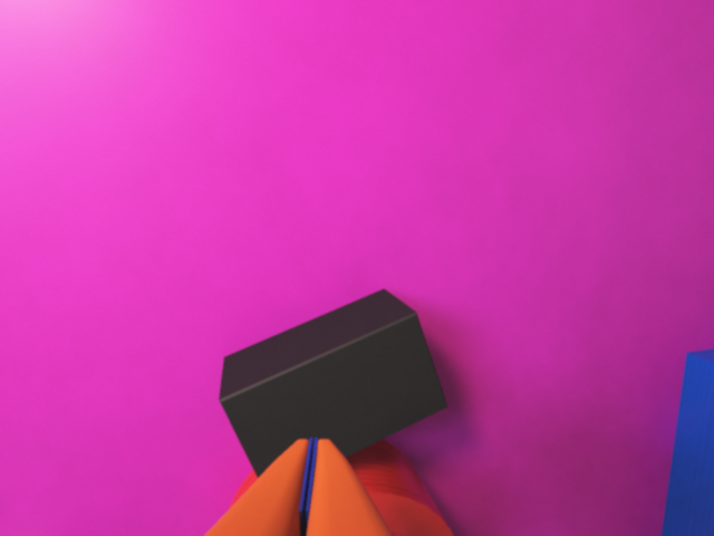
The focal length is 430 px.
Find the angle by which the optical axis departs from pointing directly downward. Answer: 18°.
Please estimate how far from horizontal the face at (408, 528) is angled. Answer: 0°.
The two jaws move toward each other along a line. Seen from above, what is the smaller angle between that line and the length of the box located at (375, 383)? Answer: 20°.
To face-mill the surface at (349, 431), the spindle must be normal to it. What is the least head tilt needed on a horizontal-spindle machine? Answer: 90°.
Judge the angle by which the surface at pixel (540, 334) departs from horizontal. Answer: 0°.
